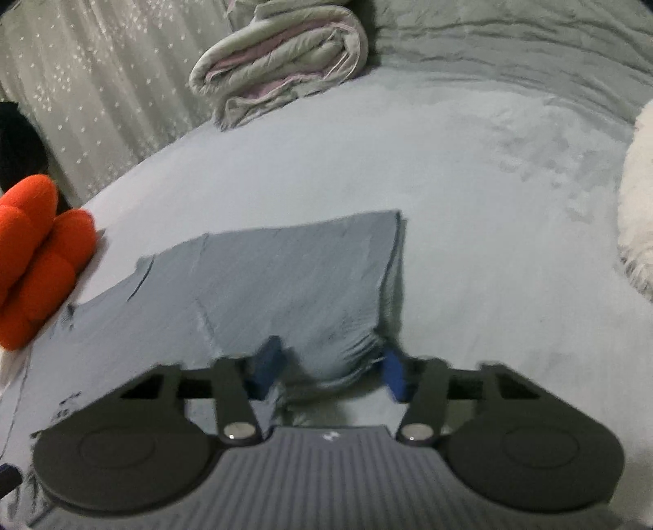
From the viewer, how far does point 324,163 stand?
32.4 cm

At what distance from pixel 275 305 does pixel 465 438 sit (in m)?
0.137

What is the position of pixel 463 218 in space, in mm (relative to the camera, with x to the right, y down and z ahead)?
(91, -35, 191)

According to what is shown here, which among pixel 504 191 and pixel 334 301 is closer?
pixel 334 301

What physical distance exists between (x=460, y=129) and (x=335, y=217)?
180mm

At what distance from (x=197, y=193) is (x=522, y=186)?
0.418 metres

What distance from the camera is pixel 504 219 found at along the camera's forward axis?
17.7 centimetres

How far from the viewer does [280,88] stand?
2.230 ft

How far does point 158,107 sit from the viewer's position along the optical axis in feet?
5.276

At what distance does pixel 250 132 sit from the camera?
1.924ft

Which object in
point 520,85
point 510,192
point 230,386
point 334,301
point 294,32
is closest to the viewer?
point 230,386

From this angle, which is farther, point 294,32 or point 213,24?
point 213,24

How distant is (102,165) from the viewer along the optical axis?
1.640 meters

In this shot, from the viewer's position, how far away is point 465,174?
0.224 meters

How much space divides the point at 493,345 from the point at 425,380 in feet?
0.226

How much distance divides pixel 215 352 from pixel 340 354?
0.253ft

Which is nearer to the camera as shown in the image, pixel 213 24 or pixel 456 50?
pixel 456 50

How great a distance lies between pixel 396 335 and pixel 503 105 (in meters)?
0.326

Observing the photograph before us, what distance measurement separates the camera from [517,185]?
0.194 metres

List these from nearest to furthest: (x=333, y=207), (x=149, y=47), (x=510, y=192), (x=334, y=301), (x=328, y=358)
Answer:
(x=328, y=358) < (x=334, y=301) < (x=510, y=192) < (x=333, y=207) < (x=149, y=47)

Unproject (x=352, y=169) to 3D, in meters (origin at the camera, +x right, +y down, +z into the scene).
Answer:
(0.022, -0.099, 0.289)

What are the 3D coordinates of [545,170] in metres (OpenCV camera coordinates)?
(0.178, -0.082, 0.194)

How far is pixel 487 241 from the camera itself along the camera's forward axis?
170 mm
